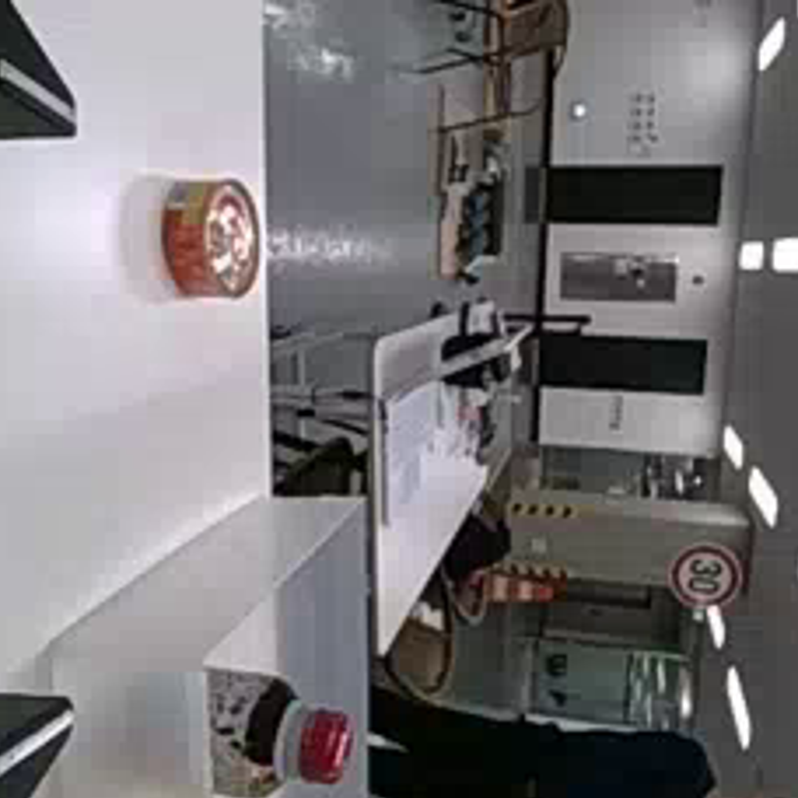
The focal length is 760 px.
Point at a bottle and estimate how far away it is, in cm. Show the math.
Pixel: (278, 743)
Edge pixels: (280, 680), (280, 785)
Size in pixels = 785 - 680 = 105 px
Actual size ≈ 5.5 cm
Distance = focal length * actual size / size in pixels = 760 * 5.5 / 105 = 39.8 cm
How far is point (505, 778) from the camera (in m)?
2.22
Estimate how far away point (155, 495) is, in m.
0.48
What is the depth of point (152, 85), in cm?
45.0
